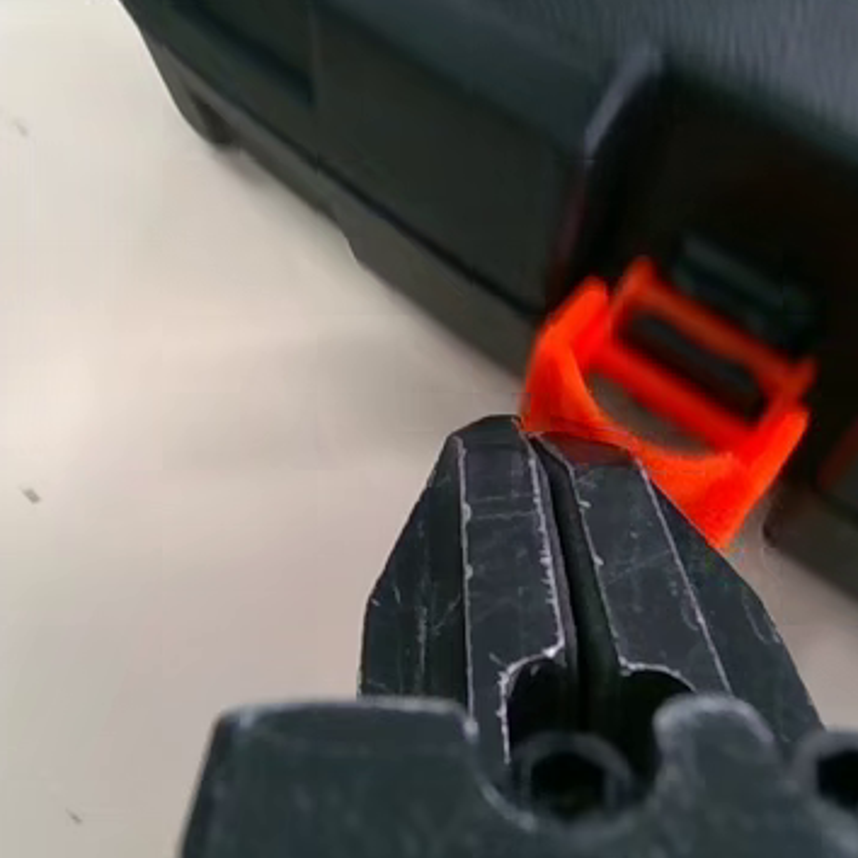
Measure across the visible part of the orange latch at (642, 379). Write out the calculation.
Real span ≈ 2.9 cm
Endpoints: (547, 320), (784, 467)
Span in pixels = √((784 − 547)² + (467 − 320)²) = 279 px
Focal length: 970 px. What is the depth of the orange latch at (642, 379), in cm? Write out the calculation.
Distance = focal length × real span ÷ span in pixels = 970 × 2.9 ÷ 279 = 10.1 cm
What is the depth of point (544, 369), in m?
0.103
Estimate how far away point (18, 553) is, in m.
0.137
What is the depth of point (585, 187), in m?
0.099
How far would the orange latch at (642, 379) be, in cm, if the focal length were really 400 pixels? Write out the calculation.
Distance = focal length × real span ÷ span in pixels = 400 × 2.9 ÷ 279 = 4.2 cm
